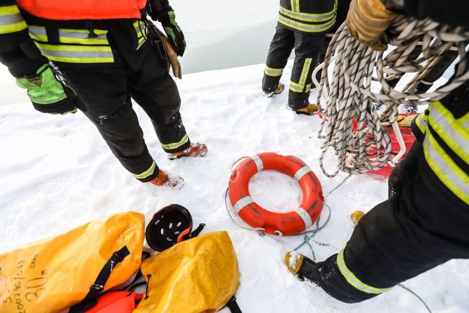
<question>What's the depth of the orange-soled boot @ (190, 151) in this frame in m?</question>
<answer>2.22 m.</answer>
<question>What's the depth to the surface at (310, 193) in m?</question>
<answer>1.86 m.</answer>
<question>Estimate, in the real 3D scene, the distance from the orange-soled boot @ (190, 151) to the orange life ring @ (268, 216). [m]</question>
<answer>0.84 m.</answer>
<question>which is deeper the surface at (92, 108) or the orange life ring</question>
<answer>The orange life ring.</answer>
